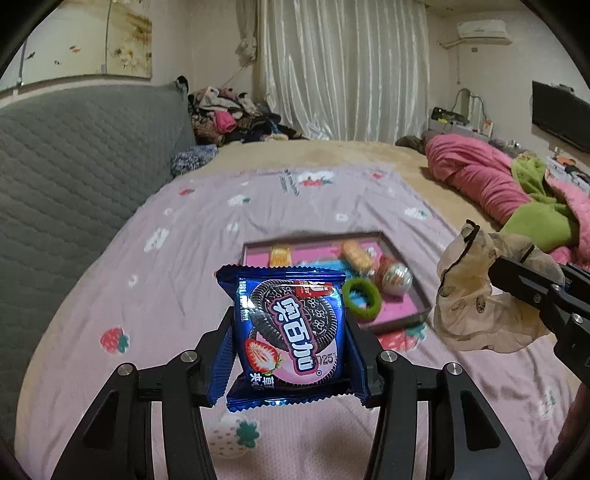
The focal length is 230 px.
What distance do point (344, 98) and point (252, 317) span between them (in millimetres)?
2763

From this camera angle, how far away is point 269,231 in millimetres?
524

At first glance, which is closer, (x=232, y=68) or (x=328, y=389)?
(x=328, y=389)

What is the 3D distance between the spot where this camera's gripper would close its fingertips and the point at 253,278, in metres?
0.038

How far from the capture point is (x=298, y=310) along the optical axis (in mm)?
98

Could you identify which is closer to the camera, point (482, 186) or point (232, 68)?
point (482, 186)

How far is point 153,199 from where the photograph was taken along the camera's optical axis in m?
0.713

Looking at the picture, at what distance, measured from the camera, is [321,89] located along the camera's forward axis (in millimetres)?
2010

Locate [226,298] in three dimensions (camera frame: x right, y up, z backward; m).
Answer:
(-0.113, -0.079, -0.385)

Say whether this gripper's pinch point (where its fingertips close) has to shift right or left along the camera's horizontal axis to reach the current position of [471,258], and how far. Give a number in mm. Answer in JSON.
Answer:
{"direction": "right", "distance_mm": 97}

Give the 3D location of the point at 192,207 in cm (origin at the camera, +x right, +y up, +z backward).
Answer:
(-30.6, 14.1, -64.8)

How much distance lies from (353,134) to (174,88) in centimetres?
201.4

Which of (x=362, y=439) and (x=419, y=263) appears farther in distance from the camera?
(x=419, y=263)

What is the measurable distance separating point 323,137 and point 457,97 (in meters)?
2.299

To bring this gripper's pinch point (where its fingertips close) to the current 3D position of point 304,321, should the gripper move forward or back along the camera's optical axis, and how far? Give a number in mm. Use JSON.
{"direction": "back", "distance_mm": 35}

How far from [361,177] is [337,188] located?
0.539 ft

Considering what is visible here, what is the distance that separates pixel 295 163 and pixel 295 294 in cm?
101.4

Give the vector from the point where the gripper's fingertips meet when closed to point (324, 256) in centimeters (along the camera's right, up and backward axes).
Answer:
(6.8, 2.7, -33.5)

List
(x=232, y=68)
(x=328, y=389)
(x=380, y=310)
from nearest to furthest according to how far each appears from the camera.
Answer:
(x=328, y=389) → (x=380, y=310) → (x=232, y=68)

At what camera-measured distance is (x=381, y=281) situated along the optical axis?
0.368 m

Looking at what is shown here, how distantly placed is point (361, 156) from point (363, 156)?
0.011m

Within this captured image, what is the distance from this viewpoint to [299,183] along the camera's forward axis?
2.507 feet

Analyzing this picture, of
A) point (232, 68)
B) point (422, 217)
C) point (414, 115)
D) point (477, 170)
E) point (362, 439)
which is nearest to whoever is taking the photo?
point (362, 439)

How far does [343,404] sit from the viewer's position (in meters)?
0.233

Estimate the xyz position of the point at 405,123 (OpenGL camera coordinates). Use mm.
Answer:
(1510, 1708, -2381)

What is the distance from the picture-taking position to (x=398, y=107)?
2244 mm

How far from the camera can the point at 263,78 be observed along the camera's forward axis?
193.0 cm
